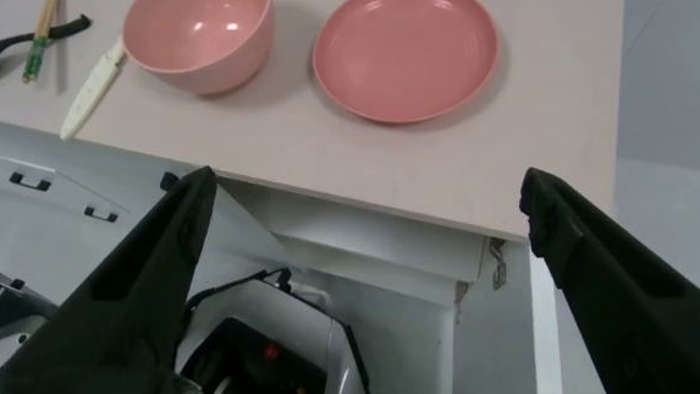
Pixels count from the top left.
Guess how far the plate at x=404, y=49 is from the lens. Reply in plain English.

About 393 mm from the camera.

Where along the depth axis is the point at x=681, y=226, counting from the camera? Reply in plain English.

Its depth is about 992 mm.

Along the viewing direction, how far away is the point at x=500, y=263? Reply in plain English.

Roughly 411 mm.

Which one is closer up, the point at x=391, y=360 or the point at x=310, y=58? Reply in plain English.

The nearer one is the point at x=310, y=58.

